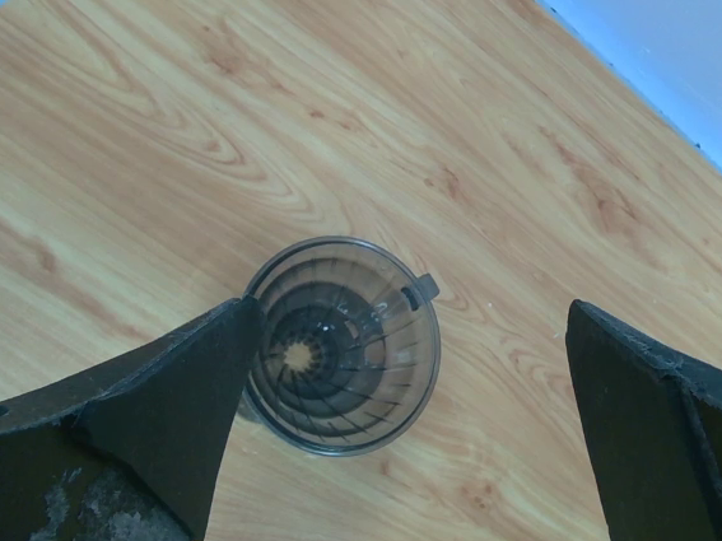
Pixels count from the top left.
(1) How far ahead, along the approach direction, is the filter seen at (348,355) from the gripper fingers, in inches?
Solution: 2.8
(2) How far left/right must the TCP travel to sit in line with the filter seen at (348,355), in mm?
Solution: left by 36
